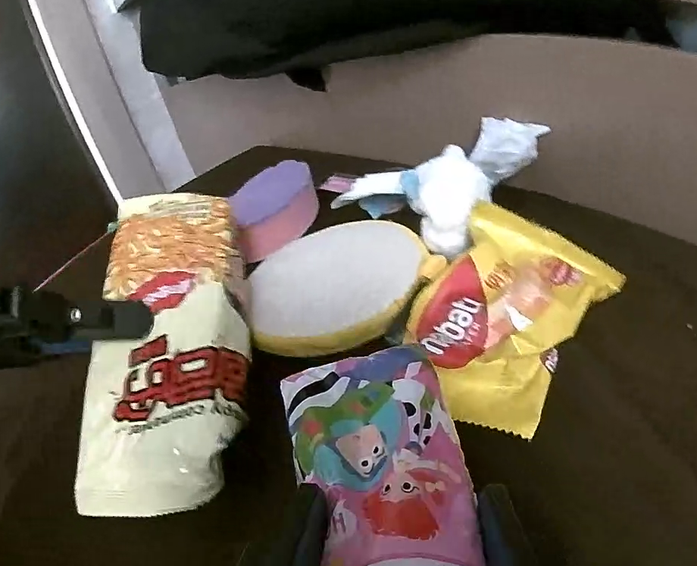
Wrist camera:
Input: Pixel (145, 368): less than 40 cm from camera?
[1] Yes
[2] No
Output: 1
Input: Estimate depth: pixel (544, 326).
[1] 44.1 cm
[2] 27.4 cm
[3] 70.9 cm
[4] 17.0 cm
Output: 4
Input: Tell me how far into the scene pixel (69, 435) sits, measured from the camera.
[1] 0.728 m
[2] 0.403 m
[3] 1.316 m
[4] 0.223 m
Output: 4
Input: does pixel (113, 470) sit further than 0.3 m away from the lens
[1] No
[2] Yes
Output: 1
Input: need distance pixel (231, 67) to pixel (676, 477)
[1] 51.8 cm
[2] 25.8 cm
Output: 1
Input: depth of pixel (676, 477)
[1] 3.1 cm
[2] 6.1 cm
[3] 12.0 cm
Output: 3
